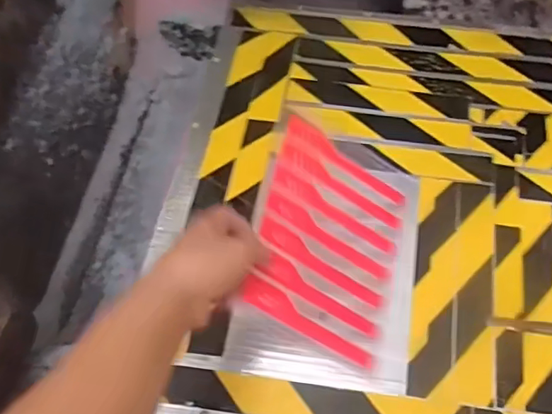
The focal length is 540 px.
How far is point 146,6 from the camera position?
99.3 cm

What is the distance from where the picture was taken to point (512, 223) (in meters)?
0.599

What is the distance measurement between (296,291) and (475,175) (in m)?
0.289

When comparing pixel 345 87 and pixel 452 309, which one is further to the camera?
pixel 345 87

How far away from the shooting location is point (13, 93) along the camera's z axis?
69.2 cm

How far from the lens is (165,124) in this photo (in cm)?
99.4

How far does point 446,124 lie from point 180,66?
54.2 centimetres

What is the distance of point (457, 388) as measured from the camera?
0.508 m

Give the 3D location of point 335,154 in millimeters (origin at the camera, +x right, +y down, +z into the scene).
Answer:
(68, -57, 599)

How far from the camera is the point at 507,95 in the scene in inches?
27.52

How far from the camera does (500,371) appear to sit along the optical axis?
1.682 ft

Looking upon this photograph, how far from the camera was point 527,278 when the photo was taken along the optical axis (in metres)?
0.565

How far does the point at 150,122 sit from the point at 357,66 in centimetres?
41.0

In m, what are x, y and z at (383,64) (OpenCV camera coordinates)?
(0.149, -0.193, 0.745)

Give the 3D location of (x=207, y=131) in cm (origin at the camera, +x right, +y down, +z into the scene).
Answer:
(-8.4, -9.3, 70.2)

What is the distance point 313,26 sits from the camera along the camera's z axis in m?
0.789

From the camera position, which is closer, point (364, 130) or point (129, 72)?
point (364, 130)

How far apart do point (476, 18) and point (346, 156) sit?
433 millimetres

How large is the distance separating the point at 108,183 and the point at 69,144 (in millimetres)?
102

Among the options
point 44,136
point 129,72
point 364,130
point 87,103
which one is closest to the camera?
point 364,130

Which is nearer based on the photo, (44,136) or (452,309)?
(452,309)

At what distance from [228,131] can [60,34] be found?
11.43 inches

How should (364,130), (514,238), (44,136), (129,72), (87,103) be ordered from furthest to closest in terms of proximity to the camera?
(129,72)
(87,103)
(44,136)
(364,130)
(514,238)
